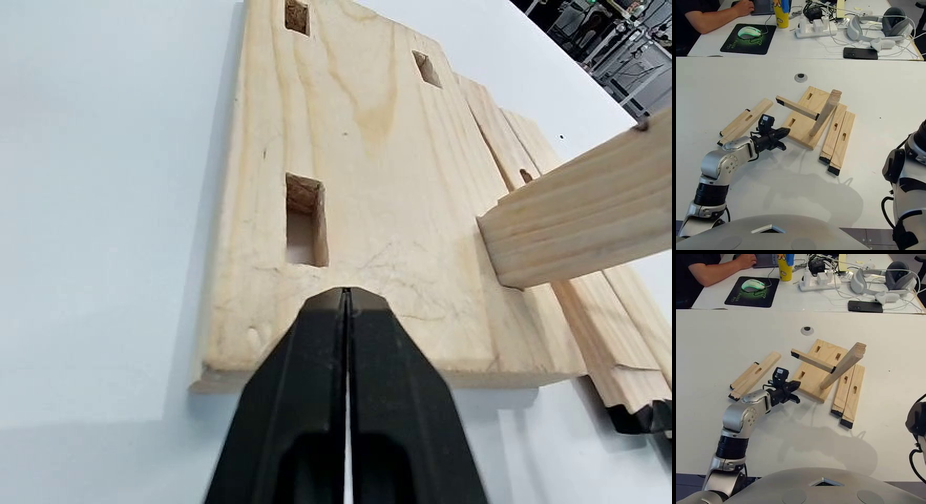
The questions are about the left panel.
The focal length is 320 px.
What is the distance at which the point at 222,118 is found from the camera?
0.490ft

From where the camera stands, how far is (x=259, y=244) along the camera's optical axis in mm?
98

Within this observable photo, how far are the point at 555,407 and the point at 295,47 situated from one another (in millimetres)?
211

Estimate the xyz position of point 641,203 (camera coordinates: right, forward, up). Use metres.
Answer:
(0.100, 0.106, 0.024)

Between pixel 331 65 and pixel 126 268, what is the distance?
0.447 feet

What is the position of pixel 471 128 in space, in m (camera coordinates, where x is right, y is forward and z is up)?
(0.077, 0.191, 0.088)

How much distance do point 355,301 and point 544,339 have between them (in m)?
0.090

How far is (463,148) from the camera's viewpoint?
0.176m

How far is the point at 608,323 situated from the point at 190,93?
238 mm

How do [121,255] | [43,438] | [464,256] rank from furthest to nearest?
[464,256] → [121,255] → [43,438]

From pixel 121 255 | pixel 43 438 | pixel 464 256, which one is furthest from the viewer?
pixel 464 256

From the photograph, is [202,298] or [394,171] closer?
[202,298]

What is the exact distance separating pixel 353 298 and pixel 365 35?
0.181 metres

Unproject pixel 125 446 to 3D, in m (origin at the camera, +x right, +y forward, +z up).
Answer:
(-0.055, 0.080, -0.043)

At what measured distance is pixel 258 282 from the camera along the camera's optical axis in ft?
0.303

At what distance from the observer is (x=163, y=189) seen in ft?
0.388

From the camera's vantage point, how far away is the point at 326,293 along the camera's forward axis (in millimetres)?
94

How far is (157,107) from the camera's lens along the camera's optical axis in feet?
0.444

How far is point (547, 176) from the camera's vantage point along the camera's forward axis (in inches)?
5.13

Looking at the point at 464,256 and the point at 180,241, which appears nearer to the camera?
the point at 180,241

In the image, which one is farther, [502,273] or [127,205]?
[502,273]

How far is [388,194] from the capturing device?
0.132 meters
